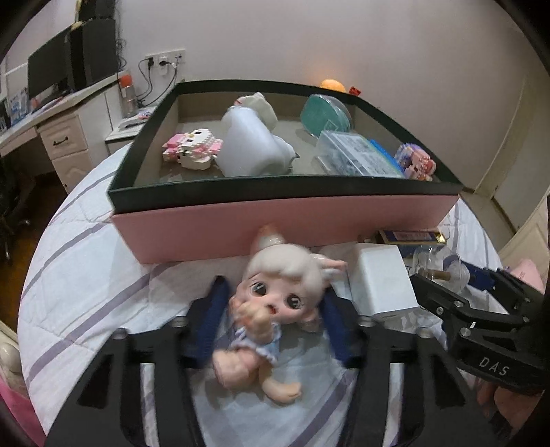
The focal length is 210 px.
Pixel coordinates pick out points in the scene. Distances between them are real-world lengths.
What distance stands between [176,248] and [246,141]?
81 millimetres

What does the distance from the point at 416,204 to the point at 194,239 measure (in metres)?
0.16

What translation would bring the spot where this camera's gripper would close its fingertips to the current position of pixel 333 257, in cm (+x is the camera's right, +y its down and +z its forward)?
(4.5, -1.3, 1.2)

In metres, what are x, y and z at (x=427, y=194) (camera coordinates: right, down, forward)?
(0.123, -0.025, 0.131)

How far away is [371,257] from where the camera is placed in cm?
12.4

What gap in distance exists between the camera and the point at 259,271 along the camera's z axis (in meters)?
0.10

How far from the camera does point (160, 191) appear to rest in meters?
0.09

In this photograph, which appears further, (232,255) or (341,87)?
(341,87)

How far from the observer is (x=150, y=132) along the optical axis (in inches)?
5.50

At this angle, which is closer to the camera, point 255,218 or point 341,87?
point 255,218

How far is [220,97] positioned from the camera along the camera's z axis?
0.819 feet

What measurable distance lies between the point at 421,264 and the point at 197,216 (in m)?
0.17

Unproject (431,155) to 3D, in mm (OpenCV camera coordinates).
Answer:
(181, -79, 175)

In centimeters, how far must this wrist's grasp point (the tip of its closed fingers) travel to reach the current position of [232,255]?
2.8

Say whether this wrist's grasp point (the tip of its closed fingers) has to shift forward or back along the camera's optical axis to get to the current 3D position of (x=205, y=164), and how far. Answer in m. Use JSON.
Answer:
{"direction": "forward", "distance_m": 0.036}

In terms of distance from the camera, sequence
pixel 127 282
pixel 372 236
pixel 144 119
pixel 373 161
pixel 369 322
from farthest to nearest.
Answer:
pixel 144 119, pixel 373 161, pixel 372 236, pixel 127 282, pixel 369 322

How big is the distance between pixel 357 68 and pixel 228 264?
1.44 m

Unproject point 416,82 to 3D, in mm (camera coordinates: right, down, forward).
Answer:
(1069, -1045, 989)

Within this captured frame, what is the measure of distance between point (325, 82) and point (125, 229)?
1.21m

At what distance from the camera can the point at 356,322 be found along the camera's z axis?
7.6cm

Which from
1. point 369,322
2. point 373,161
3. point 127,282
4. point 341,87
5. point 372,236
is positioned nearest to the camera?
point 369,322

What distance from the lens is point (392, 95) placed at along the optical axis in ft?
3.60

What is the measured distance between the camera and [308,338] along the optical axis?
0.10m

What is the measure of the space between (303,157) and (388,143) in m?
0.13

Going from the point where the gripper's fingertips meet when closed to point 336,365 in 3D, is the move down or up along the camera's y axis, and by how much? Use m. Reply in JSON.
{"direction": "down", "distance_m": 0.043}

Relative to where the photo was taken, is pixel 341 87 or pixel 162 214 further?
pixel 341 87

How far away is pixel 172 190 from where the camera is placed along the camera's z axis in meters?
0.09
